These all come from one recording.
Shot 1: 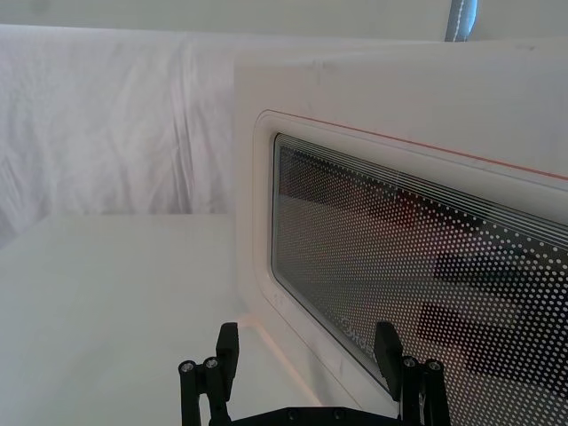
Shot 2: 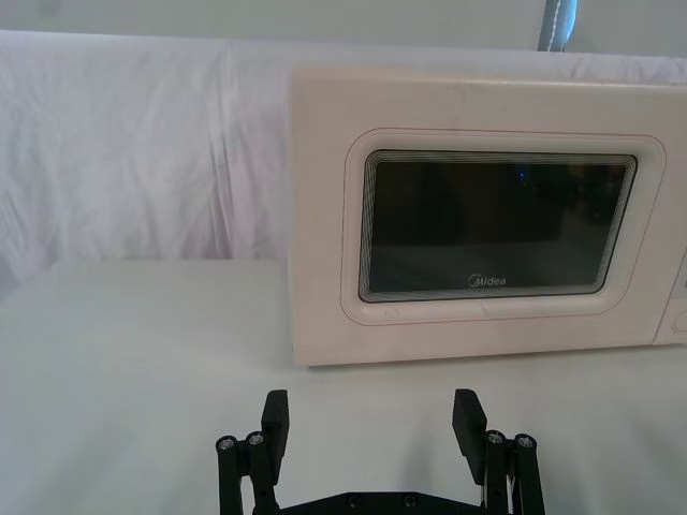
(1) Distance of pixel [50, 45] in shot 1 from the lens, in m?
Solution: The camera sees pixel [50, 45] in shot 1 at a depth of 0.571 m.
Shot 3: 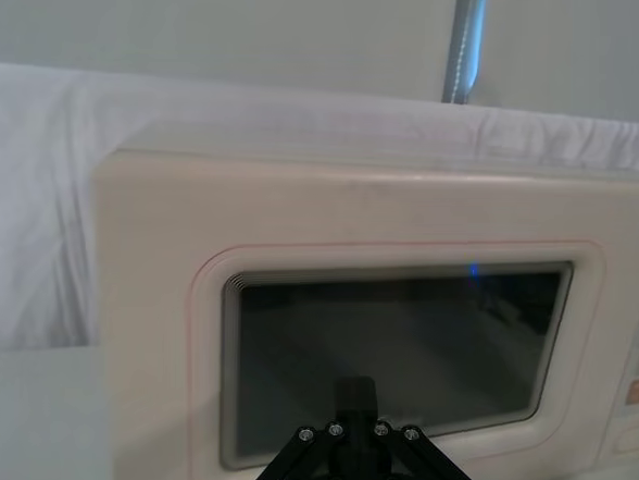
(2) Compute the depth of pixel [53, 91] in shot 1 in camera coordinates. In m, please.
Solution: Pixel [53, 91] in shot 1 is at a depth of 0.593 m.
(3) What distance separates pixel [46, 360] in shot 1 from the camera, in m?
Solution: The distance between the lens and pixel [46, 360] in shot 1 is 0.313 m.
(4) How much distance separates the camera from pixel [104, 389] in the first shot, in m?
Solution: Pixel [104, 389] in the first shot lies at roughly 0.287 m from the camera.
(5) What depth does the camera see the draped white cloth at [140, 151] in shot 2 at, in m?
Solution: The camera is separated from the draped white cloth at [140, 151] in shot 2 by 0.621 m.
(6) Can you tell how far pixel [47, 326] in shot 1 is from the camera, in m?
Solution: The range from the camera to pixel [47, 326] in shot 1 is 0.354 m.
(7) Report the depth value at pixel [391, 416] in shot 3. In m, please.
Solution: Pixel [391, 416] in shot 3 lies at roughly 0.273 m from the camera.
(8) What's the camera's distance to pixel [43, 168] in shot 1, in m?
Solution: Along the camera's viewing axis, pixel [43, 168] in shot 1 is 0.635 m out.
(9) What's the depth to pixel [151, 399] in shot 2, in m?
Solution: Measured from the camera, pixel [151, 399] in shot 2 is 0.352 m away.
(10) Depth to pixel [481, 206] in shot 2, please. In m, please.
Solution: The camera depth at pixel [481, 206] in shot 2 is 0.337 m.
